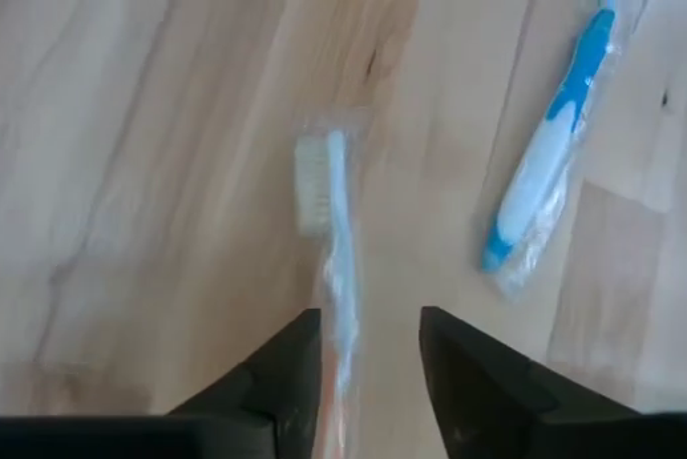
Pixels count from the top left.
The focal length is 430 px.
the wrapped toothbrush at <332, 240> along-axis offset from the fingertips: 3.5 centimeters
measured fingertip distance to the blue-and-white toothbrush at <546, 147>: 10.0 centimeters
the wrapped toothbrush at <332, 240> offset from gripper (L/R): left: 1.1 centimeters
